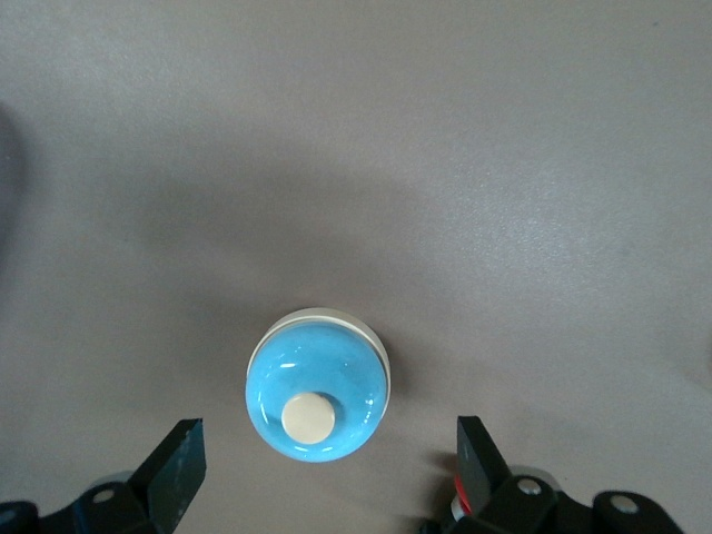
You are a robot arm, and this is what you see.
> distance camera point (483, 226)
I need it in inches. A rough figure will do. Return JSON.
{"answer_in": 7}
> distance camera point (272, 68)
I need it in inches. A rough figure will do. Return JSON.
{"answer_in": 7}
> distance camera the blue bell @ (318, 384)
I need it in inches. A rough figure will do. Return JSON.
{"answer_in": 6}
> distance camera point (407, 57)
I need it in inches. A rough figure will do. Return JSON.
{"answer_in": 7}
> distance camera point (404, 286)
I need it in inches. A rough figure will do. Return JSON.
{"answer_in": 8}
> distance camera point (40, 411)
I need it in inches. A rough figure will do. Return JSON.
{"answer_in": 8}
